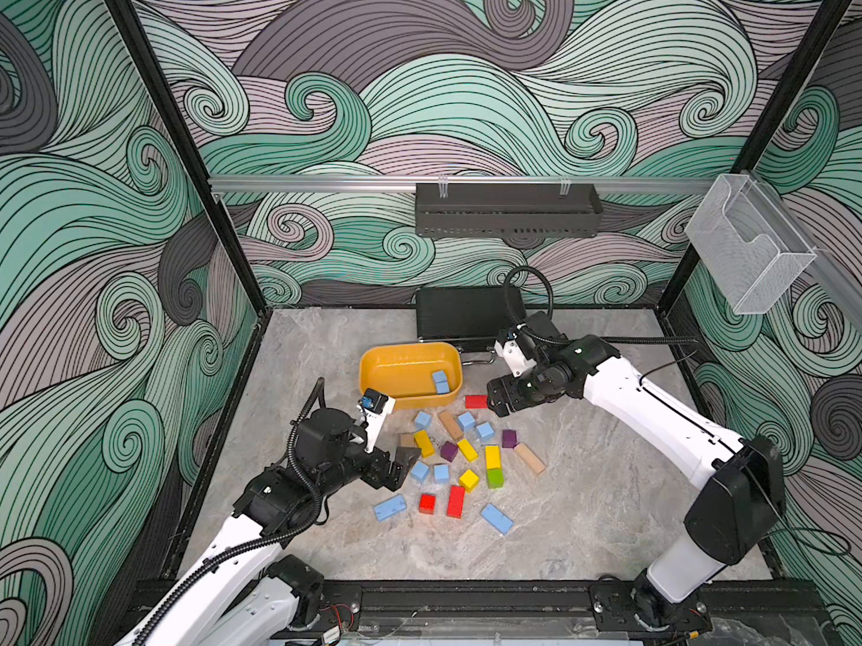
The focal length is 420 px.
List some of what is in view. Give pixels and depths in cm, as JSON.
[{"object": "red long block", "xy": [456, 501], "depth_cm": 87.4}, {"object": "yellow block", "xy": [471, 454], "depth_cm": 93.8}, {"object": "yellow cube", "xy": [469, 480], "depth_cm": 88.3}, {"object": "black ribbed case", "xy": [465, 297], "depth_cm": 120.9}, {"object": "purple cube", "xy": [448, 450], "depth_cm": 93.0}, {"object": "red cube", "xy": [426, 503], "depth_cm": 85.9}]
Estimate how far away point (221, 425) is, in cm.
105.2
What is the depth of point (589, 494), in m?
0.886
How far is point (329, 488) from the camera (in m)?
0.592
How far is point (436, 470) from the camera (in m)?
0.890
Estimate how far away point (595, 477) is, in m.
0.913
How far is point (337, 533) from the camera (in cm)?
83.9
